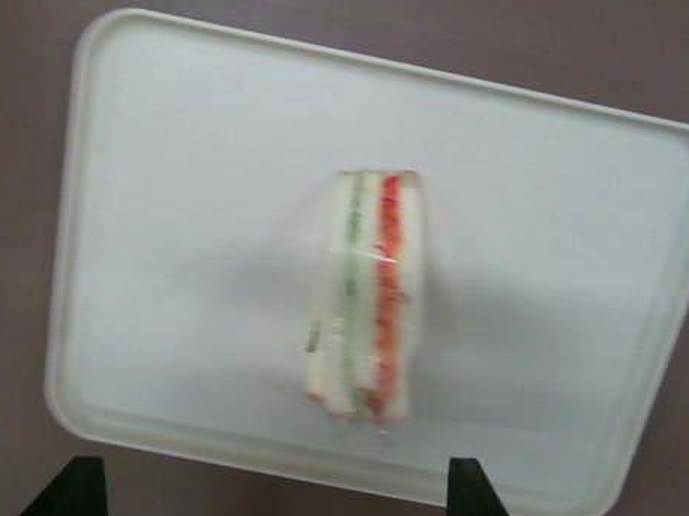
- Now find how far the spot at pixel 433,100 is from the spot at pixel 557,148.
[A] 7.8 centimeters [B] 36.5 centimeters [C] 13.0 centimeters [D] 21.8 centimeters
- [A] 7.8 centimeters
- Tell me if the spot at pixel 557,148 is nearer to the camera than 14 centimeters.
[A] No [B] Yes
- [A] No
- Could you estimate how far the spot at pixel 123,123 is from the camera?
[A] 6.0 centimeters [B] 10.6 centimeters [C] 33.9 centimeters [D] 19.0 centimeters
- [C] 33.9 centimeters
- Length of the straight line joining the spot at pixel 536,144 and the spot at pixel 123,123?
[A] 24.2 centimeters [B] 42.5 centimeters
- [A] 24.2 centimeters
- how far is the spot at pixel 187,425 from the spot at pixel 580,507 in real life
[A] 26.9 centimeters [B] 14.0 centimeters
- [A] 26.9 centimeters
